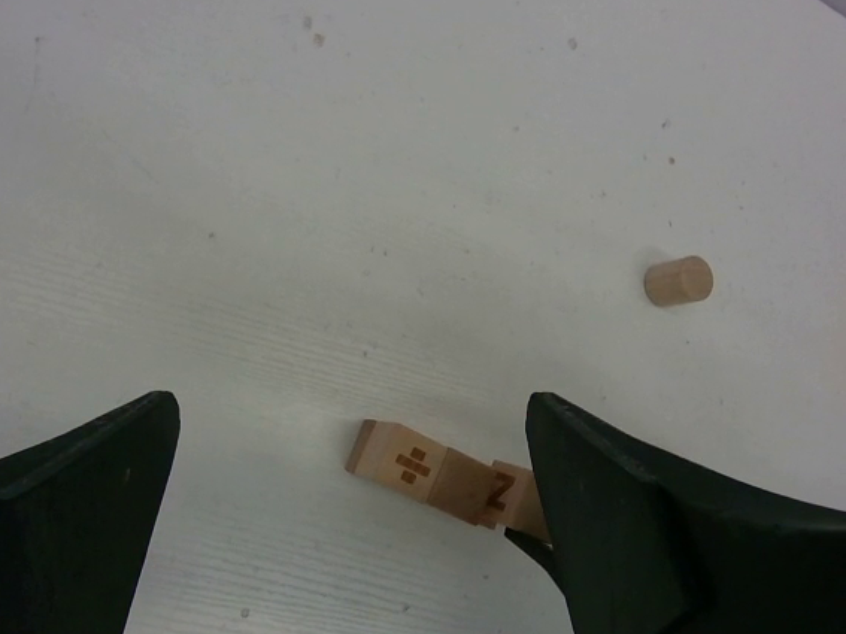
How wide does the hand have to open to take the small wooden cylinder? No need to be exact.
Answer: 1in
